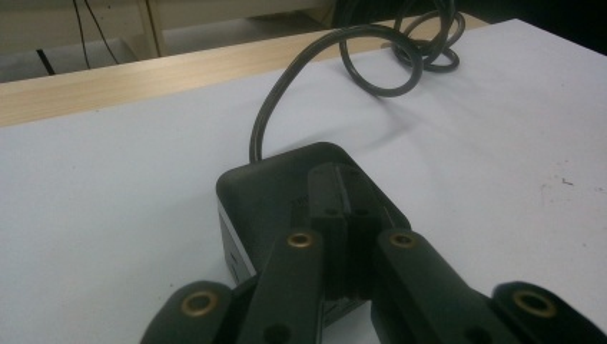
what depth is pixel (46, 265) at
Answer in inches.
Depth: 5.6 in.

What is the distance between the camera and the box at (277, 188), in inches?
About 4.5 in from the camera.

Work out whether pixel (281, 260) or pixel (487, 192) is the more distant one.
Pixel (487, 192) lies farther out.

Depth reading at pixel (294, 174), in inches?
It's roughly 4.5 in from the lens.

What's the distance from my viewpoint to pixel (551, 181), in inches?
It's roughly 9.0 in from the lens.

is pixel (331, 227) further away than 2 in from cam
yes

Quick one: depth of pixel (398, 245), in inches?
The depth is 2.8 in.

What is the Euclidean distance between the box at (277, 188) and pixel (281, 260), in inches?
Somewhere around 2.1 in.

